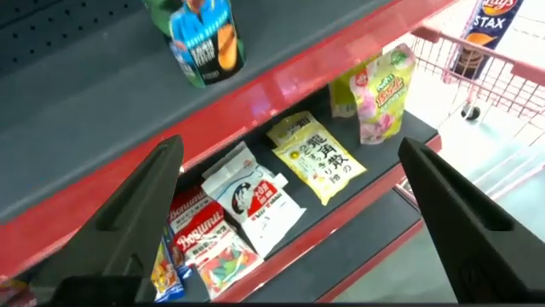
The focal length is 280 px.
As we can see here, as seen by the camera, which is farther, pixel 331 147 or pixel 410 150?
pixel 331 147

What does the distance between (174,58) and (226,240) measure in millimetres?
381

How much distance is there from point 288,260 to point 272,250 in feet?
0.151

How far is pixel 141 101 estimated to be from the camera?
267 mm

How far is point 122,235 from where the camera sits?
73mm

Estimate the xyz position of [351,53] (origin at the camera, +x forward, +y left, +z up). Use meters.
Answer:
(0.276, -0.079, 0.106)

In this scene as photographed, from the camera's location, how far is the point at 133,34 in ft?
1.233

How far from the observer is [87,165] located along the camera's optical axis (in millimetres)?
230

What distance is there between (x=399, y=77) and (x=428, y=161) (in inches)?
21.90

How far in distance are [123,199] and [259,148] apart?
0.645 meters

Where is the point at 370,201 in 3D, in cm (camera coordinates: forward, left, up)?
(64.6, -22.9, -9.7)

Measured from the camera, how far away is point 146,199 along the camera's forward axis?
0.281ft

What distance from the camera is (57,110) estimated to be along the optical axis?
29.8 centimetres

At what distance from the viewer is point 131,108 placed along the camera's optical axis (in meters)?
0.264

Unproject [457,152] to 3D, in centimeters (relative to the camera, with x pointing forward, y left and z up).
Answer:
(119.7, -80.2, 3.3)

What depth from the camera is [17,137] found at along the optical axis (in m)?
0.283

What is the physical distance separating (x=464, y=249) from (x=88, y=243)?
106mm

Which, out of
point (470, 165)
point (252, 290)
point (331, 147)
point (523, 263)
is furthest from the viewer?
point (470, 165)

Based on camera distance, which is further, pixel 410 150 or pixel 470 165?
pixel 470 165

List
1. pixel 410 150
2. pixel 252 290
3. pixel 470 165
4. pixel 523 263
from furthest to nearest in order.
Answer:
pixel 470 165 > pixel 252 290 > pixel 410 150 > pixel 523 263

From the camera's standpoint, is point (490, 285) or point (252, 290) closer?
point (490, 285)

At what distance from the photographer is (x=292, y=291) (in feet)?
2.877

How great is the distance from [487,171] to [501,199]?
11.6 cm
